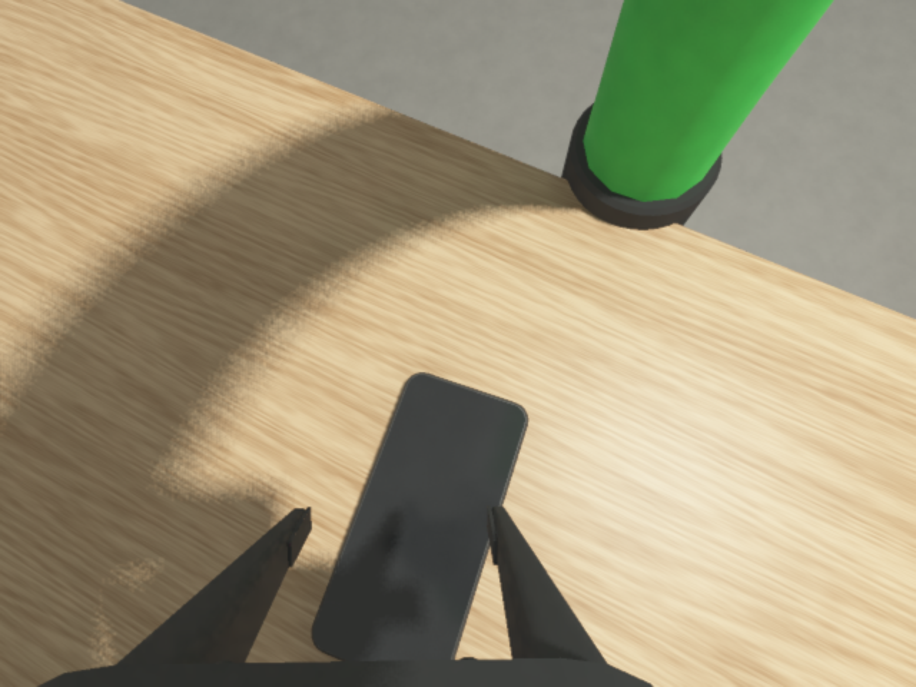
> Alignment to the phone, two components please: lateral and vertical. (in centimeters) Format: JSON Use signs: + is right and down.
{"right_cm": 0.1, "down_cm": 5.6}
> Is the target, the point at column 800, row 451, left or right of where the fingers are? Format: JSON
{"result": "right"}
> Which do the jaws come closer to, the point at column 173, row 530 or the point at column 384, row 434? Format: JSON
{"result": "point at column 384, row 434"}
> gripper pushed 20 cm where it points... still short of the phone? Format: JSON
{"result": false}
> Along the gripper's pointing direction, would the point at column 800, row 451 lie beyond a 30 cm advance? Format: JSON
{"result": false}
